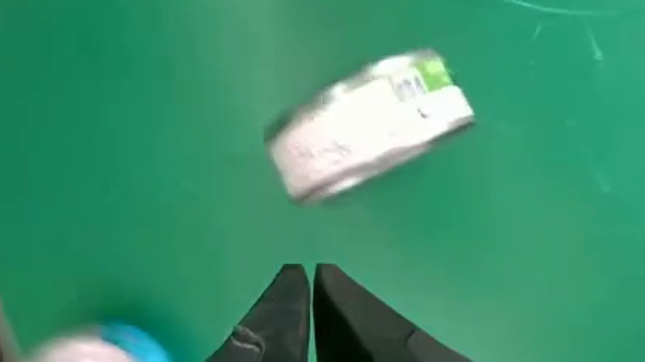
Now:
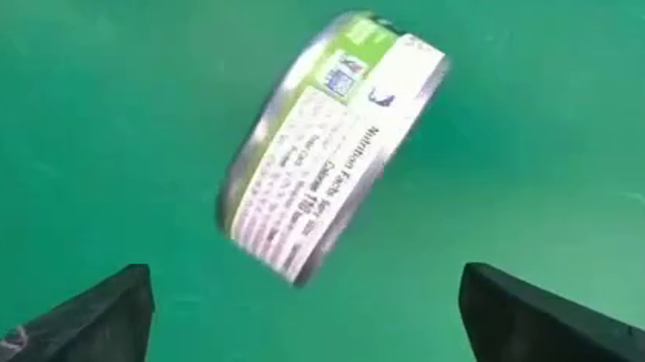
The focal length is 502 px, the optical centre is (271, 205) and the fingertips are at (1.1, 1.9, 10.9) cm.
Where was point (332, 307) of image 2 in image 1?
[304, 236]
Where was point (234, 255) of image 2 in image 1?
[260, 165]
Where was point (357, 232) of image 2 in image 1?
[363, 192]
